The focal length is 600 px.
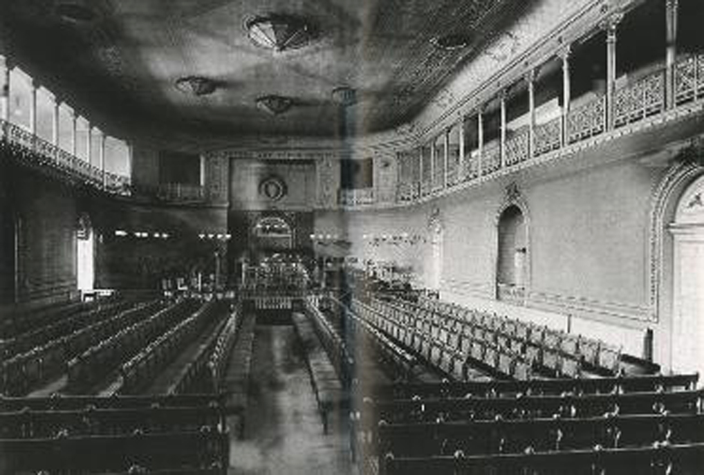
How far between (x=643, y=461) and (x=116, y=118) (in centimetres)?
2248

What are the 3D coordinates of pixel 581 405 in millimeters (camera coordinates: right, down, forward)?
(2294, 1677, 6012)

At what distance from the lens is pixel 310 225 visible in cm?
2734

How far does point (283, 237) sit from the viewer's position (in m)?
27.3

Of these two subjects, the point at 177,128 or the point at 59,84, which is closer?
the point at 59,84

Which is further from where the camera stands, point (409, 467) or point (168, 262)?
point (168, 262)

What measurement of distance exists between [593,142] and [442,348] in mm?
5499

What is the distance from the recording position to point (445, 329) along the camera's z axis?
1079cm

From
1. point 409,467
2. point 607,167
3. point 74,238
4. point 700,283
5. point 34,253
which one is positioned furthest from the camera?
point 74,238

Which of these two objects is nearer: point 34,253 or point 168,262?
point 34,253

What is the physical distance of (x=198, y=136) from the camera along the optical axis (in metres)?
26.1

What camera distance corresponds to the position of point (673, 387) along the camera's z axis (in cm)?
701

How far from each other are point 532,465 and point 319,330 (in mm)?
8506

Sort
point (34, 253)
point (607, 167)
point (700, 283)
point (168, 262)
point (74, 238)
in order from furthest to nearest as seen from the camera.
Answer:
point (168, 262), point (74, 238), point (34, 253), point (607, 167), point (700, 283)

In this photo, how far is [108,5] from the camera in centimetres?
1245

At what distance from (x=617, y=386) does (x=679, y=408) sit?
0.63 metres

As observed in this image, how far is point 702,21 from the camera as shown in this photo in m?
11.9

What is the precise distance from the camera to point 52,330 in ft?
34.6

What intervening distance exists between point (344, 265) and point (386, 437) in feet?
69.6

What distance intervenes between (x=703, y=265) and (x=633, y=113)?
2890mm

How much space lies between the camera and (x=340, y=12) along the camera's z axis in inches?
508

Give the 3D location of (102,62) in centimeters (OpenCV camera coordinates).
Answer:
(-676, -473, 1628)

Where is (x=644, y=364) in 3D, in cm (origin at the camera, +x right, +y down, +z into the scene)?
(449, 195, 927)
